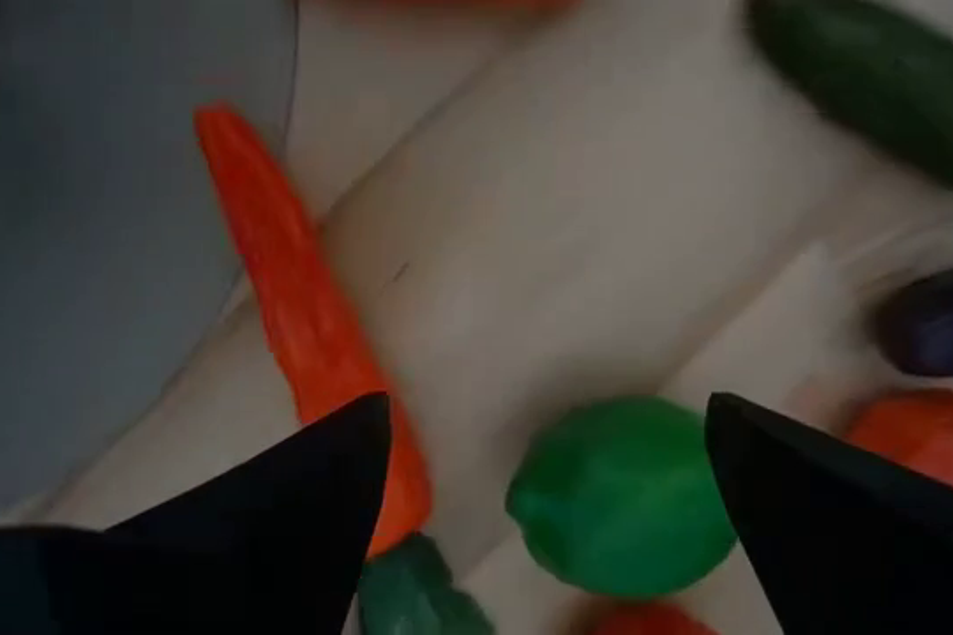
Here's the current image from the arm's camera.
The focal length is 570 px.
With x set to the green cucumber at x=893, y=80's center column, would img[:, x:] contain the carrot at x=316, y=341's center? No.
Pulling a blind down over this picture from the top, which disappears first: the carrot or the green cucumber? The green cucumber.
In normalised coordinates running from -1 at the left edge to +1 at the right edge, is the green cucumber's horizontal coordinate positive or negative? Positive.
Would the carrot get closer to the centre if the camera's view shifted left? Yes.
